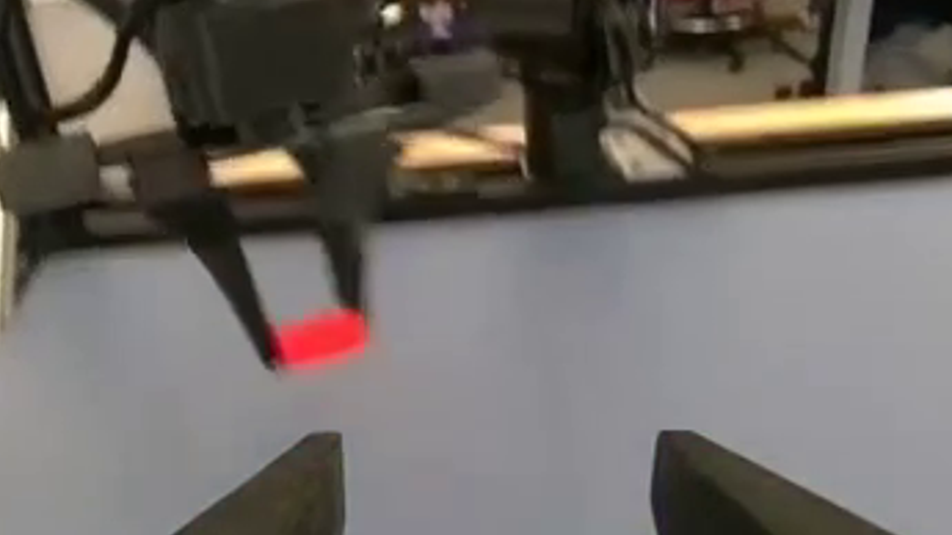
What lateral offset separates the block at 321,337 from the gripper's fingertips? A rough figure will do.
For the fingers to line up with the block at 321,337, the hand should shift 5 cm left.
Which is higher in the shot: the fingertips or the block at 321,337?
In the shot, the block at 321,337 appears higher than the fingertips.
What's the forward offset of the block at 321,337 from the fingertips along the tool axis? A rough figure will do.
The axial distance from the jaws to the block at 321,337 is 23 cm.
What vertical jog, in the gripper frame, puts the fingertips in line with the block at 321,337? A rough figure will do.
The up/down move of the end effector in its own frame that lines it up with the block at 321,337 is 8 cm down.
